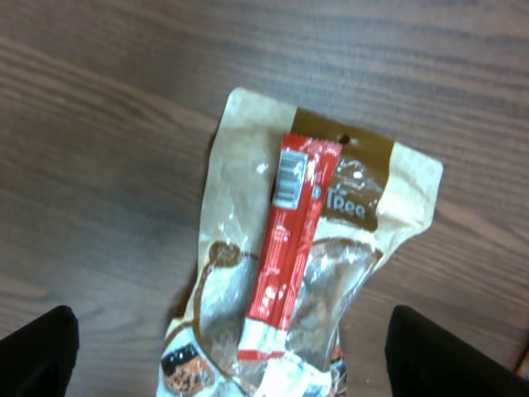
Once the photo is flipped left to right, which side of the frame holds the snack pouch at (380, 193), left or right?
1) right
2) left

2) left

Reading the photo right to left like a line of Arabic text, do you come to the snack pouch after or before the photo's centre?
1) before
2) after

1) before

